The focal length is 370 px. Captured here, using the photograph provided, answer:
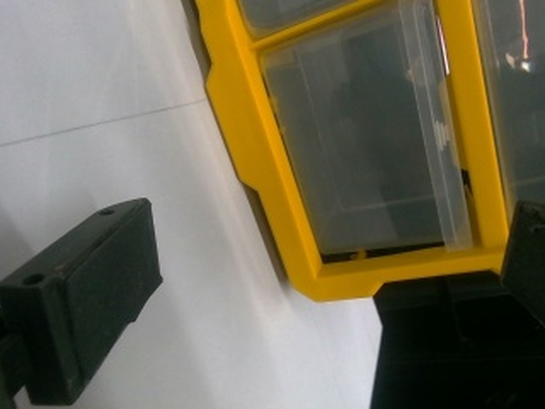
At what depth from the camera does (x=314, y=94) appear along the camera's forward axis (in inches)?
6.92

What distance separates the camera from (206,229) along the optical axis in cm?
16.5

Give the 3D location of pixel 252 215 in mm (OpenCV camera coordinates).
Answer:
(-10, 6, 201)

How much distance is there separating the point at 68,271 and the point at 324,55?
0.468 feet

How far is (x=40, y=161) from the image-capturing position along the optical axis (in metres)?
0.105

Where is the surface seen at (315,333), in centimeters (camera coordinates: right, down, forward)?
(3.0, 8.6, 24.6)

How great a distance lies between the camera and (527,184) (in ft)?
0.514

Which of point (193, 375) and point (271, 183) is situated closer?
point (193, 375)

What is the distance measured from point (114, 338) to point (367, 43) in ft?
0.479

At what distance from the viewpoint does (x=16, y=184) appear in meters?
0.098

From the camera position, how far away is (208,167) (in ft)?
0.570

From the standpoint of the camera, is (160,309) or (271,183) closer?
(160,309)

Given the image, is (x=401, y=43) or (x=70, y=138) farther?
(x=401, y=43)

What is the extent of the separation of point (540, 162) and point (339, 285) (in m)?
0.110

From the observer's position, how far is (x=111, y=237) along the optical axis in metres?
0.076

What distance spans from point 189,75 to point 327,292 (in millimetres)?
128

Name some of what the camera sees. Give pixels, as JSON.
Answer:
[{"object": "clear drawer", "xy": [365, 145]}]

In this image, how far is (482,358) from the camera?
1.029 metres
